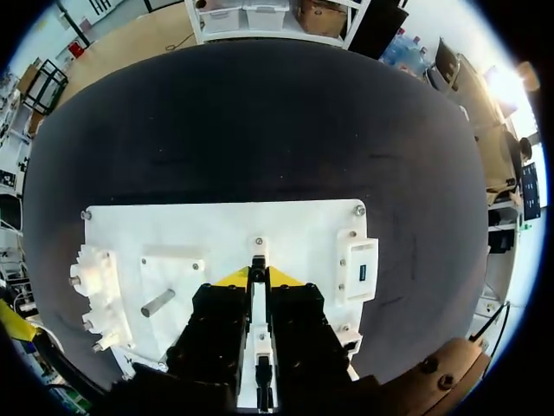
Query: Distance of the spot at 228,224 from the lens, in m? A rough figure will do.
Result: Approximately 0.14 meters
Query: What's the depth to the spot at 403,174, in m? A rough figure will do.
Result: Approximately 0.16 meters
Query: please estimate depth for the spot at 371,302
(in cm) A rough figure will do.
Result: Approximately 14 centimeters
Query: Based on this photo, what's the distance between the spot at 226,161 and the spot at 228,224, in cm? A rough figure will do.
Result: Approximately 5 centimeters
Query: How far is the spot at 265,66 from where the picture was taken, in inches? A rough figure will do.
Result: Approximately 6 inches
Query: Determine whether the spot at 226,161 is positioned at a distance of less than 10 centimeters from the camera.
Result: No
